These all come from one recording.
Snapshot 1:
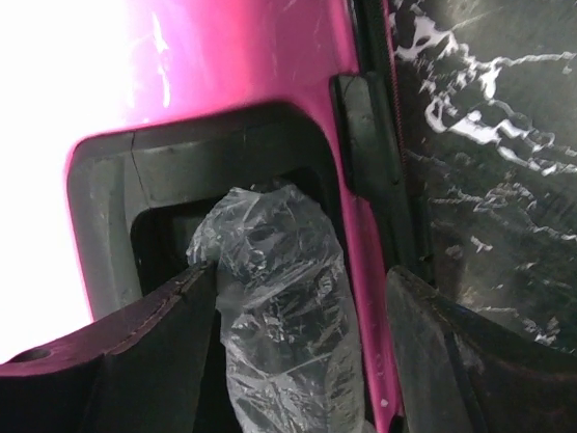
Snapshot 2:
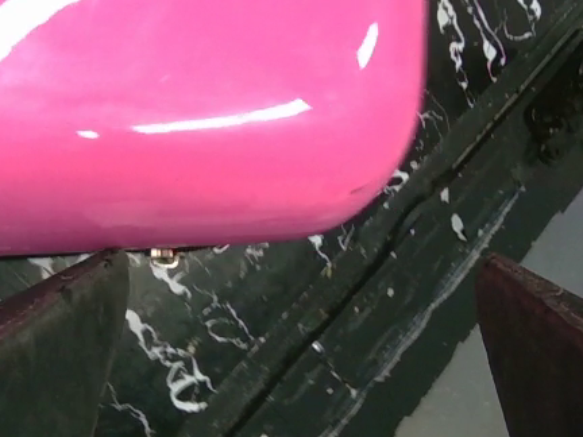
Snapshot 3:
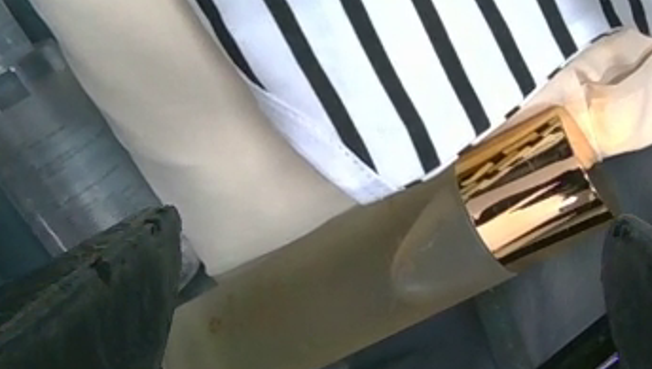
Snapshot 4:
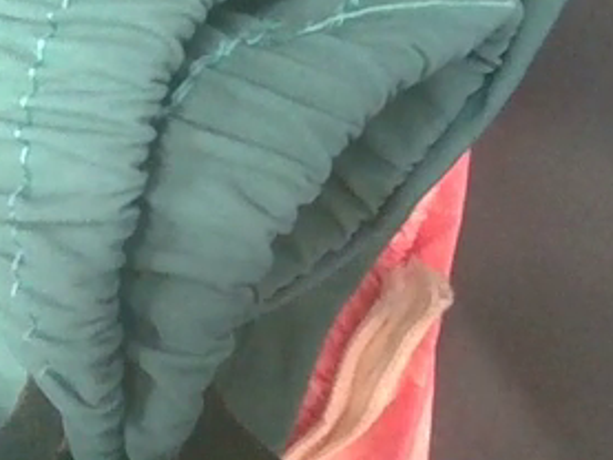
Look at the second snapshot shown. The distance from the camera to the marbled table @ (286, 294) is 42.0 centimeters.
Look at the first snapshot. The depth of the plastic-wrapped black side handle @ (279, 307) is 13.6 centimeters.
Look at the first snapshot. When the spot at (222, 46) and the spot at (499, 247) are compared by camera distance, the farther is the spot at (499, 247).
